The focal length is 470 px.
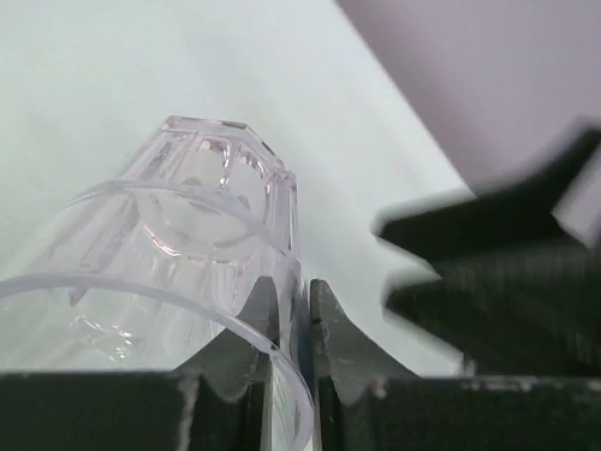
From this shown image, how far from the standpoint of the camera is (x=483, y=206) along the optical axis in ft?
0.767

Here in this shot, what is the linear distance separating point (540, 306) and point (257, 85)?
1.436 feet

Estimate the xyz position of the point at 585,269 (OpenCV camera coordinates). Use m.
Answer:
(0.085, 0.013, 0.138)

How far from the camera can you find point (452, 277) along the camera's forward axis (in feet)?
0.478

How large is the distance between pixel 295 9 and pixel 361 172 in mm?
224

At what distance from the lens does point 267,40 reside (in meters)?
0.551

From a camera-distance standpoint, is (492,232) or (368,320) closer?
(492,232)

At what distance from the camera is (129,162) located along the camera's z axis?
421 millimetres

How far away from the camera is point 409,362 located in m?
0.512

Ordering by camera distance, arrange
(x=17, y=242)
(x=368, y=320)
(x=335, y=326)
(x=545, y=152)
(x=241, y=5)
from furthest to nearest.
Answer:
1. (x=545, y=152)
2. (x=241, y=5)
3. (x=368, y=320)
4. (x=17, y=242)
5. (x=335, y=326)

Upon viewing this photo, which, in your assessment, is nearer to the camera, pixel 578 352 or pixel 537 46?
pixel 578 352

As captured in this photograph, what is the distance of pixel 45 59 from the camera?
0.416 m

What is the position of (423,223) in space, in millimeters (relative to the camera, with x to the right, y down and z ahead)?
(63, -1, 239)

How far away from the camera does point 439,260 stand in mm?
243

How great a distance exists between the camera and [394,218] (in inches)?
9.50

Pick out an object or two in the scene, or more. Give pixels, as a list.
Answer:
- small clear cup [176, 243]

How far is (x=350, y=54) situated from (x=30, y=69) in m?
0.374

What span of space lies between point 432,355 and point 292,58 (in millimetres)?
383
